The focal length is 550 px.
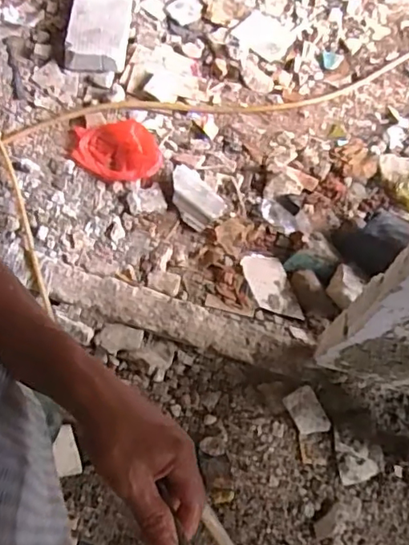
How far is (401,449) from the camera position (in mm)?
1335

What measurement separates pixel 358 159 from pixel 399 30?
2.019 feet

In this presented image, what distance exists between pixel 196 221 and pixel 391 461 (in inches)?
30.92

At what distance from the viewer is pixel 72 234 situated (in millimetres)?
1541

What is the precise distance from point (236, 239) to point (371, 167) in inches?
19.37

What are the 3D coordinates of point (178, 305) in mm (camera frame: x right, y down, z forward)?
(-70, 86, 1450)

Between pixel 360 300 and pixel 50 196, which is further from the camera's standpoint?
pixel 50 196

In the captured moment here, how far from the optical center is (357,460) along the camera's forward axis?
4.332ft

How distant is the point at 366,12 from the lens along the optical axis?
205.0cm

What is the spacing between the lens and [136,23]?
198.9 cm

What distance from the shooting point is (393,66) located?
1.923 meters

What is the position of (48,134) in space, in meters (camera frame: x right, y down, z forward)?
(-0.492, -0.436, 1.700)

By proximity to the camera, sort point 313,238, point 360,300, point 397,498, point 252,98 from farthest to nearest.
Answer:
point 252,98, point 313,238, point 397,498, point 360,300

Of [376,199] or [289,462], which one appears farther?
[376,199]

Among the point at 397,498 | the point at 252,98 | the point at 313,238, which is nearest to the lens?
the point at 397,498

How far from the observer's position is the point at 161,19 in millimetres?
2022

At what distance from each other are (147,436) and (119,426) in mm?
21

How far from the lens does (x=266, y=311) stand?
4.894 ft

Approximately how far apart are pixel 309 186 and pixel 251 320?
0.478m

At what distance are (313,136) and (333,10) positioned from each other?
2.029 feet

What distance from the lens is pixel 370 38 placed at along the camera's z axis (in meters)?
1.976

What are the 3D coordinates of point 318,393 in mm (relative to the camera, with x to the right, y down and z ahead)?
(272, 289, 1368)

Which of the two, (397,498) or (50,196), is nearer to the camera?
(397,498)
